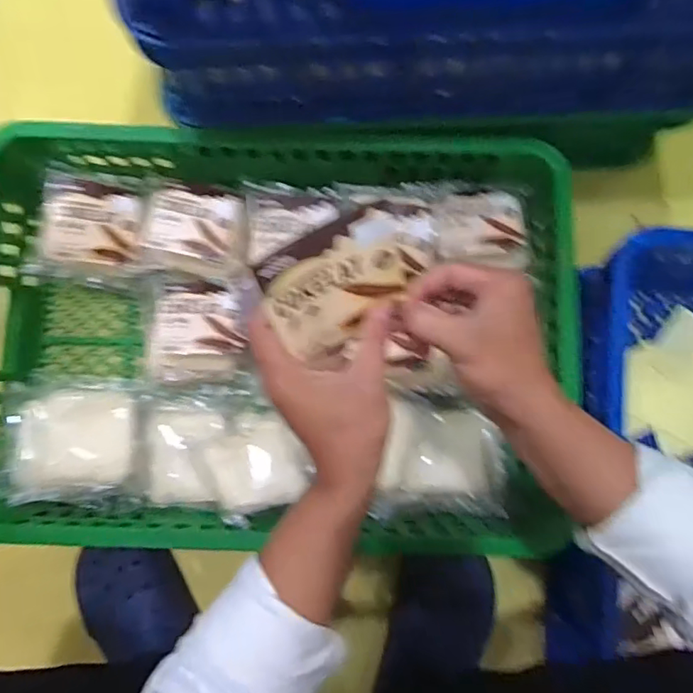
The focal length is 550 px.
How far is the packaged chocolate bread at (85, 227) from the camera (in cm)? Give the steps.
Opposite edges: (38, 221), (140, 237)
Physical size ≈ 11.7 cm
Apparent size = √((140 - 38)² + (237 - 221)²) = 103 px
Depth = focal length × physical size / apparent size = 550 × 11.7 / 103 = 62.5 cm
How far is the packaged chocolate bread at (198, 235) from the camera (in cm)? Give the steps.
Opposite edges: (142, 231), (243, 231)
Physical size ≈ 11.3 cm
Apparent size = 243 - 142 = 101 px
Depth = focal length × physical size / apparent size = 550 × 11.3 / 101 = 61.5 cm
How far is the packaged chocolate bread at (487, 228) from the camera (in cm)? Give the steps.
Opposite edges: (435, 229), (526, 229)
Physical size ≈ 10.1 cm
Apparent size = 526 - 435 = 91 px
Depth = focal length × physical size / apparent size = 550 × 10.1 / 91 = 61.0 cm
